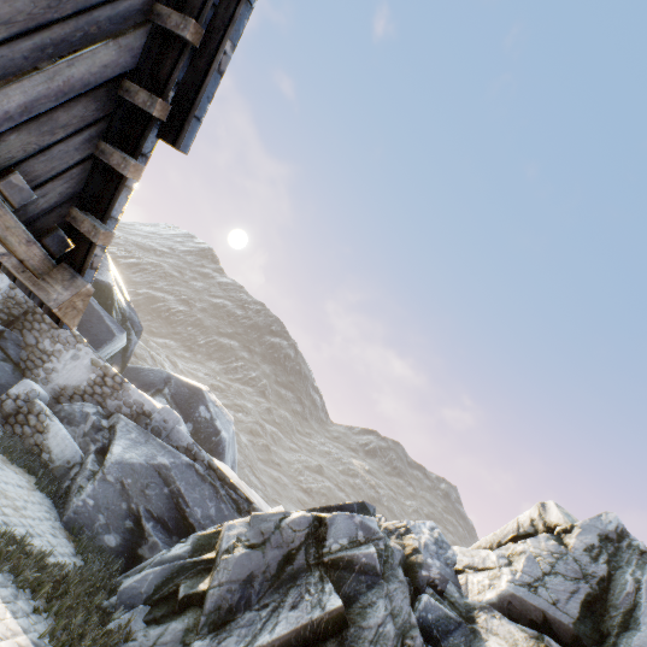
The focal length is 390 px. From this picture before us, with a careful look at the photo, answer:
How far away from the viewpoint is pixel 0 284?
11.3 m

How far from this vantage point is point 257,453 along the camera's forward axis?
177 feet

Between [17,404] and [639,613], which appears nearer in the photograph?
[639,613]

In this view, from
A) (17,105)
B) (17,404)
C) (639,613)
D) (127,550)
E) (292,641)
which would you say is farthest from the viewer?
(17,404)

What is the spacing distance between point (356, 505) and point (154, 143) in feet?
27.8

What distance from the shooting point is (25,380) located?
35.4 feet

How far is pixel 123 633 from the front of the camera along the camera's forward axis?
6118 mm

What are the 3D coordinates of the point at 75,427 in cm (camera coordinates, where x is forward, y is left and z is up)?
(1062, 698, -290)

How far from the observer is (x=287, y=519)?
7.46 meters

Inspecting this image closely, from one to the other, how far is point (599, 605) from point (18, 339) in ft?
51.6

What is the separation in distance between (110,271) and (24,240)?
18.8 metres

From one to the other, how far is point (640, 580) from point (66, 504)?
1122 centimetres

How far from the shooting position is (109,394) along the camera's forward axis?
1170 cm

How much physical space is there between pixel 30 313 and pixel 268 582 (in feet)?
38.2

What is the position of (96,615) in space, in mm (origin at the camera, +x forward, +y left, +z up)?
(5846, 3462, -4434)

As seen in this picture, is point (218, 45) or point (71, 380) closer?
point (218, 45)

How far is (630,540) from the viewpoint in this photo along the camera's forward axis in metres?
7.35

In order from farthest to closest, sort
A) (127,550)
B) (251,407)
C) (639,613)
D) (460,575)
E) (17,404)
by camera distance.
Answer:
(251,407)
(17,404)
(127,550)
(460,575)
(639,613)

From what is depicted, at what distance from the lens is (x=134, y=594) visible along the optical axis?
6.72 metres

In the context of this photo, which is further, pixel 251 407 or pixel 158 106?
pixel 251 407

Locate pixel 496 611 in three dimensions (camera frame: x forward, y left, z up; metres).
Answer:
(6.36, -2.74, -4.58)

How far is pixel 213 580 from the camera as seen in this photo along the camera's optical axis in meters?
6.52

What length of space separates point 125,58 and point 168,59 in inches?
8.3
